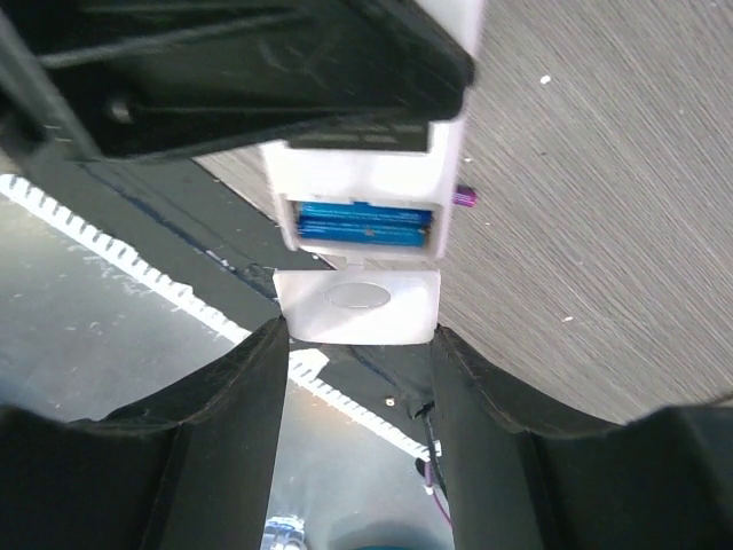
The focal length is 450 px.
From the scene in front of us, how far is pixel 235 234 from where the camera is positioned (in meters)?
0.337

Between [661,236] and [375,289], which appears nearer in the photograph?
[375,289]

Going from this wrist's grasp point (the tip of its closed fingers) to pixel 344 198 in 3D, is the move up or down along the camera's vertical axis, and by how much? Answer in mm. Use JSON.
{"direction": "up", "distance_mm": 40}

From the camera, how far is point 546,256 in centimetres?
32.2

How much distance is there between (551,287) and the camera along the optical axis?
33.8cm

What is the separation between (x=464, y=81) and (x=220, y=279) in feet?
1.022

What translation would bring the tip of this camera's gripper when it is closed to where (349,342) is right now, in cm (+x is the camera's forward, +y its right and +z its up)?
(0.6, -0.4, -0.5)

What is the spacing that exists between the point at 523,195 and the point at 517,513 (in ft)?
0.853

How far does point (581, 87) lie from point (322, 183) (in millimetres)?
204

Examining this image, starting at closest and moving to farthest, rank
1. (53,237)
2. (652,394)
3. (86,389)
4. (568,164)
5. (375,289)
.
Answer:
(375,289), (568,164), (53,237), (652,394), (86,389)

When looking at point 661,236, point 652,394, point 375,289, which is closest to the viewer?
point 375,289

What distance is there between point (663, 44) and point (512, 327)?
0.213m

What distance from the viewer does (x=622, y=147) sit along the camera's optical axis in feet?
0.891

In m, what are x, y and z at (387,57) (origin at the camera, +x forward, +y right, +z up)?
(0.084, 0.004, 0.041)

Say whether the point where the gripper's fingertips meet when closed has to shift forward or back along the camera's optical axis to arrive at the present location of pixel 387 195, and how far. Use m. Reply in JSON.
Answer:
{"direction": "back", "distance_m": 0.025}

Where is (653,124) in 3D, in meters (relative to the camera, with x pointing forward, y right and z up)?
(0.262, 0.168, 0.089)

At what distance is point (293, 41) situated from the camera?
0.273ft

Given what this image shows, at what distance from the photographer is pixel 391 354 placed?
39.6cm

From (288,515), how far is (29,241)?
444mm

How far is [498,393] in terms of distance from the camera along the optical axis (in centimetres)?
8.5

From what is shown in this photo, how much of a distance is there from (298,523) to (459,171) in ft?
1.720

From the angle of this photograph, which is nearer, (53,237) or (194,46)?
(194,46)

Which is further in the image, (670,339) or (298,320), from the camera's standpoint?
(670,339)

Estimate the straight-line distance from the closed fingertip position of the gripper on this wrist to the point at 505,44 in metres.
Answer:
0.190

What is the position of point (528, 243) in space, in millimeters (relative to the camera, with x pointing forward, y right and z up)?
(318, 114, 22)

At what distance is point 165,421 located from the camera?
0.215ft

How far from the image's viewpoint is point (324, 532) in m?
0.605
